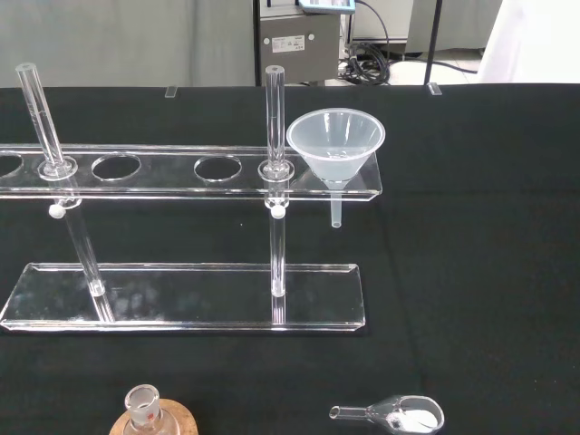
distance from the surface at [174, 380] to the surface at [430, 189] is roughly 457mm
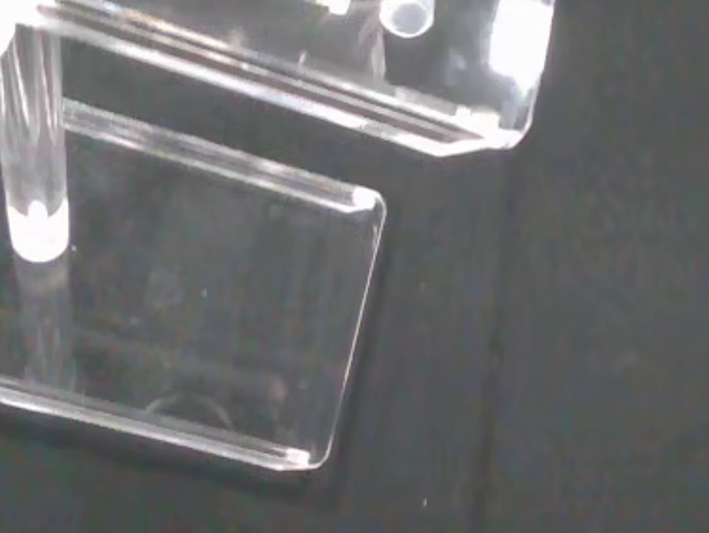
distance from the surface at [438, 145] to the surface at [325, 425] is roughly 180mm
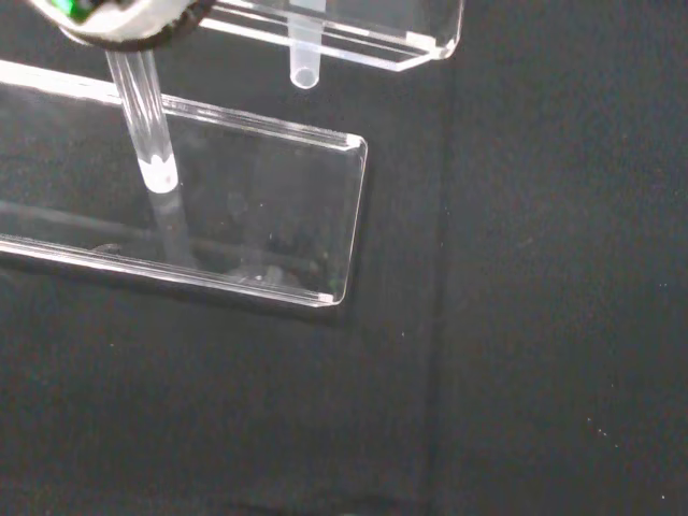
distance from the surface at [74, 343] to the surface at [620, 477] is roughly 262mm
